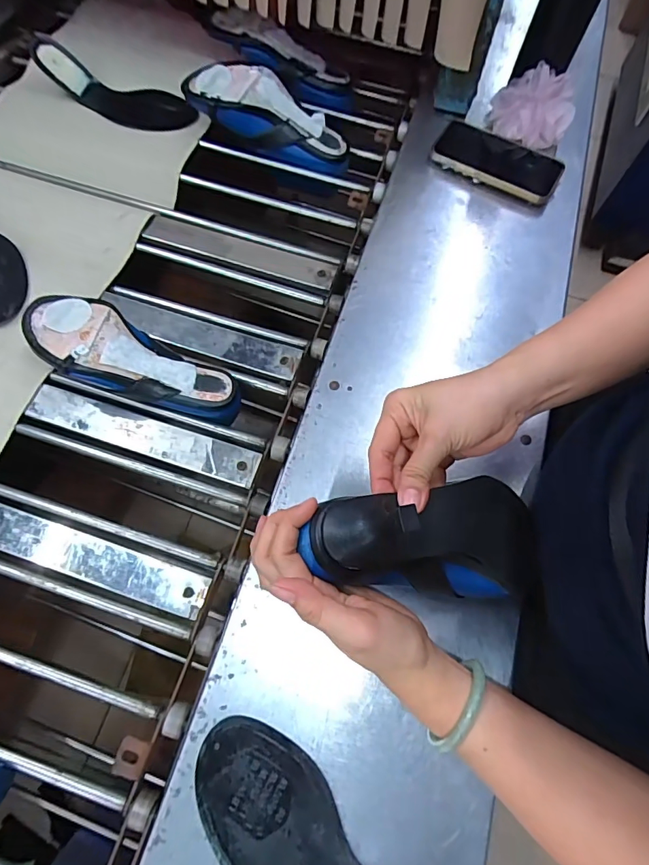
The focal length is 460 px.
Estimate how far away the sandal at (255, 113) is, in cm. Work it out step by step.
Endpoints: (201, 68), (343, 173)
True span ~ 24.3 cm
Span in the image = sqrt((343 - 201)**2 + (173 - 68)**2) = 177 px
Distance from the camera = focal length * true span / span in the image = 460 * 24.3 / 177 = 63.2 cm
